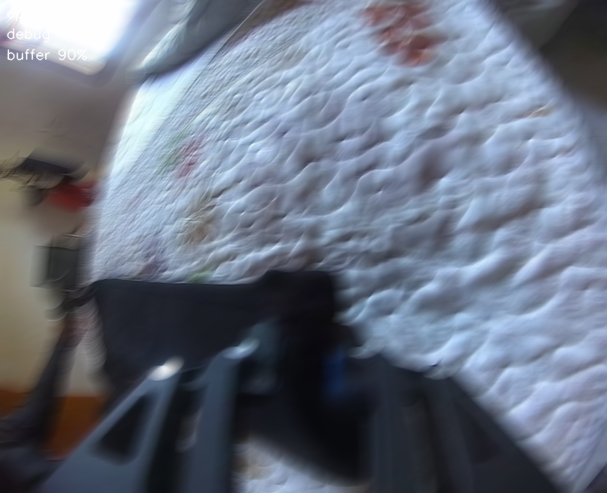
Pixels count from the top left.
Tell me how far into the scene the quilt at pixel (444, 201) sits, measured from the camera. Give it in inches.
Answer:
~3.5 inches
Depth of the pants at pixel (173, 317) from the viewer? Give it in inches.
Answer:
~7.9 inches
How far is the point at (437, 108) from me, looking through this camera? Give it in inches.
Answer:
~3.6 inches
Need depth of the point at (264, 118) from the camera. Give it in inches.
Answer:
~6.6 inches
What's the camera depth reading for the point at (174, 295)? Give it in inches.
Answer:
~8.0 inches
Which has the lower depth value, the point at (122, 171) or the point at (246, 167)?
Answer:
the point at (246, 167)
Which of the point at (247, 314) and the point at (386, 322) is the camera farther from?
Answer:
the point at (247, 314)
